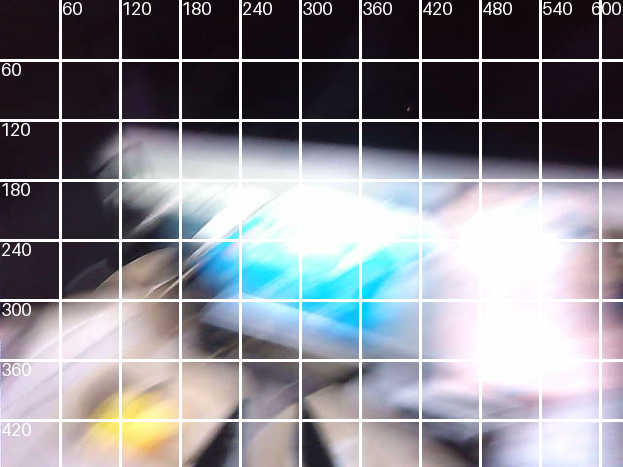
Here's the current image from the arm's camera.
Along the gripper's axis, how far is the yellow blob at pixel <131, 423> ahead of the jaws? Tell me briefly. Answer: Close to 22.8 centimeters.
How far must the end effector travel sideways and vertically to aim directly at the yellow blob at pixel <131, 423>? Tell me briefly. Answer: Correction is 19.1 centimeters left and 33.6 centimeters down.
